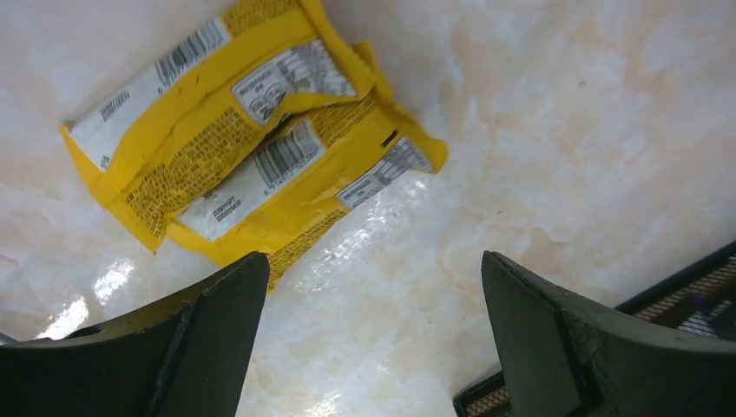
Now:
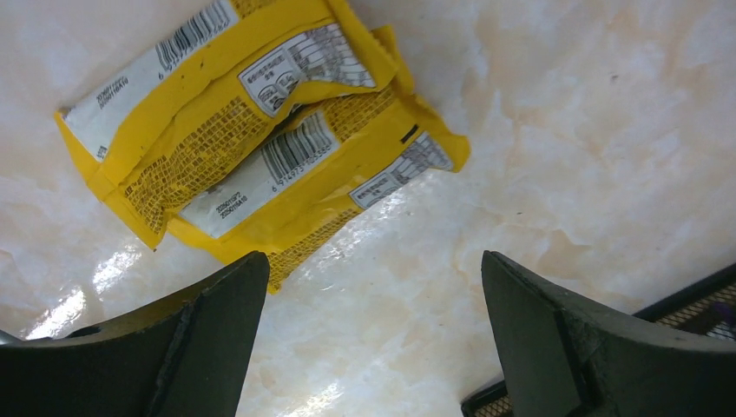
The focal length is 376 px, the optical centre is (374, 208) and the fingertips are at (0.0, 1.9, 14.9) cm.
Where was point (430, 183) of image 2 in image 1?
[413, 185]
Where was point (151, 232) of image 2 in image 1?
[151, 235]
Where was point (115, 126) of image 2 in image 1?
[118, 137]
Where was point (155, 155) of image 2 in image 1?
[155, 163]
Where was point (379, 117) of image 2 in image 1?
[361, 124]
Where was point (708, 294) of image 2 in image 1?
[684, 285]
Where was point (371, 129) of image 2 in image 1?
[353, 135]
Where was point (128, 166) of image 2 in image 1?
[130, 174]
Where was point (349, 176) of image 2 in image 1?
[335, 179]
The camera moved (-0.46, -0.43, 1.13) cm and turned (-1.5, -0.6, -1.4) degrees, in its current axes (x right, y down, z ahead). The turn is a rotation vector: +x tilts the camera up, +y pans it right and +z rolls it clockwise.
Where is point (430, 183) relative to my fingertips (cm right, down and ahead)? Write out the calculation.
In image 1: (413, 185)
Lens distortion: small
With the camera's turn undone = (413, 185) rotated by (1.5, 0.6, 1.4) degrees = (418, 176)
Shift in x = 418 - 430 = -12 px
Pixels from centre = 418 - 374 = 44 px
Depth = (focal length · move right - pixels from centre · move ahead) / shift = (376 · (-0.46) - 44 · 1.13) / (-12) = (-172.96 - 49.72) / (-12) = -222.68 / (-12) = 18.6 cm
Right of the camera = (x - centre x) · depth / focal length = (430 - 374) · 18.6 / 376 = 2.8 cm
Down from the camera = (y - centre y) · depth / focal length = (183 - 208) · 18.6 / 376 = -1.2 cm
Offset = (right, down, depth) - fingertips = (2.8, -1.2, 18.6) - (0.0, 1.9, 14.9) = (2.8, -3.1, 3.7) cm
Would closing now pinch that exact spot? no
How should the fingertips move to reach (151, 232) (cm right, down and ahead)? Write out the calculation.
In image 1: (151, 235)
Lens distortion: small
With the camera's turn undone = (151, 235) rotated by (1.5, 0.6, 1.4) degrees = (156, 220)
Shift in y = 220 - 232 = -12 px
Pixels from centre = 220 - 208 = 12 px
Depth = (focal length · move down - pixels from centre · move ahead) / shift = (376 · (-0.43) - 12 · 1.13) / (-12) = (-161.68 - 13.56) / (-12) = -175.24 / (-12) = 14.6 cm
Right of the camera = (x - centre x) · depth / focal length = (151 - 374) · 14.6 / 376 = -8.7 cm
Down from the camera = (y - centre y) · depth / focal length = (232 - 208) · 14.6 / 376 = 0.9 cm
Offset = (right, down, depth) - fingertips = (-8.7, 0.9, 14.6) - (0.0, 1.9, 14.9) = (-8.7, -1.0, -0.3) cm
Would closing now pinch that exact spot? no
